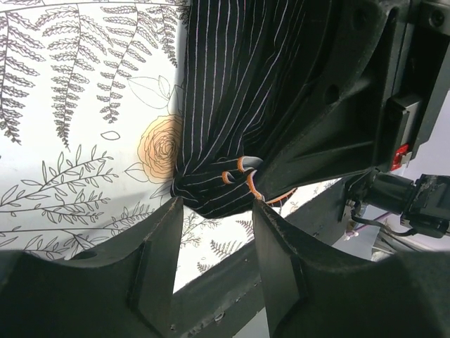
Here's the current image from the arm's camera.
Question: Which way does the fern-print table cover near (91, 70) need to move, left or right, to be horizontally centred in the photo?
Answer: right

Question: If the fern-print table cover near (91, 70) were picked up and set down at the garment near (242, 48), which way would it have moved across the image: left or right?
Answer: right

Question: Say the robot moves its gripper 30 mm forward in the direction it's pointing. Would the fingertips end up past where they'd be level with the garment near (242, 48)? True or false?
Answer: False.

